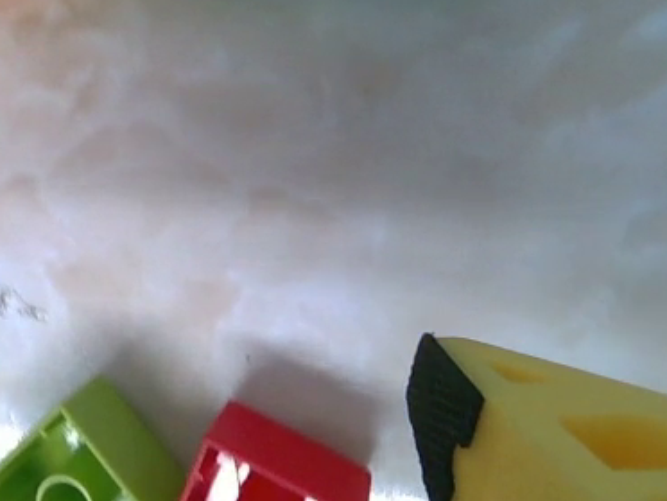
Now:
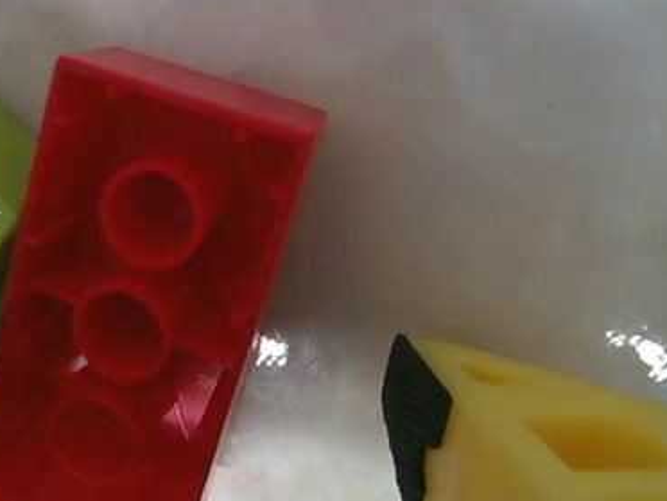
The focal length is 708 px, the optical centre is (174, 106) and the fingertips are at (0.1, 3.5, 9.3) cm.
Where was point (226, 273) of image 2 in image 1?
out of view
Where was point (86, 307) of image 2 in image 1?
out of view
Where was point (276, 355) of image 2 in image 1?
out of view
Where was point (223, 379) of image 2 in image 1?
out of view
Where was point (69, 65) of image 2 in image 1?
[211, 442]
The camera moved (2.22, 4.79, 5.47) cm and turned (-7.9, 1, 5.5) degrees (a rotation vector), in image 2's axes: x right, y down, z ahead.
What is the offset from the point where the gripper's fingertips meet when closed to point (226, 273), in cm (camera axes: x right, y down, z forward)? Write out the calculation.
In image 1: out of view, so can't triangulate
Estimated depth ≈ 9.1 cm
Right of the camera = (x - centre x) × depth / focal length = (226 - 174) × 9.1 / 708 = 0.7 cm
Down from the camera = (y - centre y) × depth / focal length = (273 - 106) × 9.1 / 708 = 2.1 cm
Offset = (right, down, depth) - fingertips = (0.7, 2.1, 9.1) - (0.1, 3.5, 9.3) = (0.6, -1.4, -0.2) cm
Between the fingers? maybe
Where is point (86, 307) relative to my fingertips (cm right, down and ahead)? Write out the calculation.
In image 1: out of view, so can't triangulate
Estimated depth ≈ 8.9 cm
Right of the camera = (x - centre x) × depth / focal length = (86 - 174) × 8.9 / 708 = -1.1 cm
Down from the camera = (y - centre y) × depth / focal length = (307 - 106) × 8.9 / 708 = 2.5 cm
Offset = (right, down, depth) - fingertips = (-1.1, 2.5, 8.9) - (0.1, 3.5, 9.3) = (-1.2, -1.0, -0.4) cm
Between the fingers? maybe
